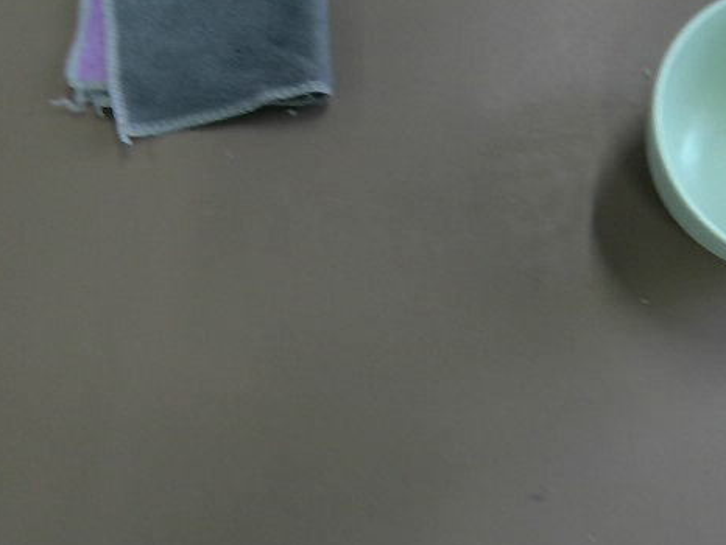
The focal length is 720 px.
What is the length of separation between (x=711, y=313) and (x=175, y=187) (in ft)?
0.86

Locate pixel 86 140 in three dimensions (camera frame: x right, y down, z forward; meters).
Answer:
(-0.136, -0.065, 0.366)

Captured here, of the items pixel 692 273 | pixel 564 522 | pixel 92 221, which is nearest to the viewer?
pixel 564 522

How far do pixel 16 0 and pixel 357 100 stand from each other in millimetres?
188

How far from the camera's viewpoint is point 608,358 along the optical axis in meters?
0.32

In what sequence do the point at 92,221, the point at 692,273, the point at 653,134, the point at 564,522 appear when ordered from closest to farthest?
the point at 653,134, the point at 564,522, the point at 692,273, the point at 92,221

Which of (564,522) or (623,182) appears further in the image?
(623,182)

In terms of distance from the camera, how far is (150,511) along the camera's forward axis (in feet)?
1.06

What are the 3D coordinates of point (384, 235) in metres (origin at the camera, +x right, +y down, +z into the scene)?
(0.010, -0.018, 0.345)

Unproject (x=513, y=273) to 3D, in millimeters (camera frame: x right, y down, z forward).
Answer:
(71, 0, 336)

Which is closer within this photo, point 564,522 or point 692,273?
point 564,522

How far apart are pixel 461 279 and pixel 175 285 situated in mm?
135

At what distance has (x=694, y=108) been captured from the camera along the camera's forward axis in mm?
329

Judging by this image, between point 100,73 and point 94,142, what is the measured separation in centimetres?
3.4

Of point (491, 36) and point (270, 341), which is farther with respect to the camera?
point (491, 36)

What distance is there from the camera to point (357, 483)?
31.9 cm

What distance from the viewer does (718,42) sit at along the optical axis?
31.0 centimetres

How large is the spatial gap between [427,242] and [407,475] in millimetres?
108

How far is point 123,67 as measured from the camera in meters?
0.36

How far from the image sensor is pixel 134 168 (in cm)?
36.1

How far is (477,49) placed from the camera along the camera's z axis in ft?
1.20

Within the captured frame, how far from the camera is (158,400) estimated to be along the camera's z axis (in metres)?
0.33

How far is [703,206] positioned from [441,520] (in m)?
0.19
